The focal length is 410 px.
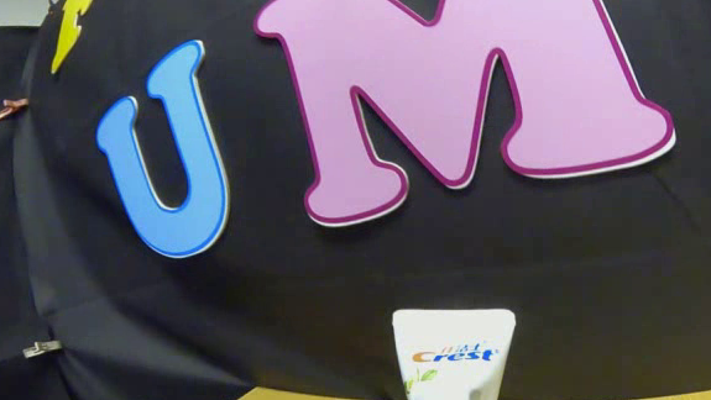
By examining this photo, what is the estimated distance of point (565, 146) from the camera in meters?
0.296

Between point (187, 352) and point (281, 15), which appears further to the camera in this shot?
point (187, 352)

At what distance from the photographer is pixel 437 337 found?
0.487ft

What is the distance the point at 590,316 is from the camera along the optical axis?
12.66 inches

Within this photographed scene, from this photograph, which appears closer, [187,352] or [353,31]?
[353,31]

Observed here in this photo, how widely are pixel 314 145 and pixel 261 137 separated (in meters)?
0.073

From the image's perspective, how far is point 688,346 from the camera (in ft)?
0.897

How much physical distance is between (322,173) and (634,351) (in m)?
0.393

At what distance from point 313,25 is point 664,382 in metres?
0.584

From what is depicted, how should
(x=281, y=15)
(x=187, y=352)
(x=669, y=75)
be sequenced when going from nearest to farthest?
1. (x=669, y=75)
2. (x=281, y=15)
3. (x=187, y=352)

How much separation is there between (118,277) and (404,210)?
0.631 meters

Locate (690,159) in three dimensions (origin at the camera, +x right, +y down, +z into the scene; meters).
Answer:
(0.274, -0.052, 0.245)

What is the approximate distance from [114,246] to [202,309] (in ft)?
0.781

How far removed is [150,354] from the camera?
70.0cm

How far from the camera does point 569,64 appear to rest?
27.8 cm

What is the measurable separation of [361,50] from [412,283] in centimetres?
27.2

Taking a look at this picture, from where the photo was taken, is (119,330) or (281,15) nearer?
(281,15)

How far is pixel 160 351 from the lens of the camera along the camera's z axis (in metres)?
0.694

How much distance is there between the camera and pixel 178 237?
545 millimetres

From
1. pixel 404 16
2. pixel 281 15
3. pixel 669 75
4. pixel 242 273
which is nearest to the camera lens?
pixel 669 75

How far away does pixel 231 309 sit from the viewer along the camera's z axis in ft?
1.872

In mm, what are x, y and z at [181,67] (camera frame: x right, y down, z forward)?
(-238, -204, 465)

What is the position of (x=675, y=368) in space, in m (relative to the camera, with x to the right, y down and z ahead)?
(0.340, 0.200, 0.286)
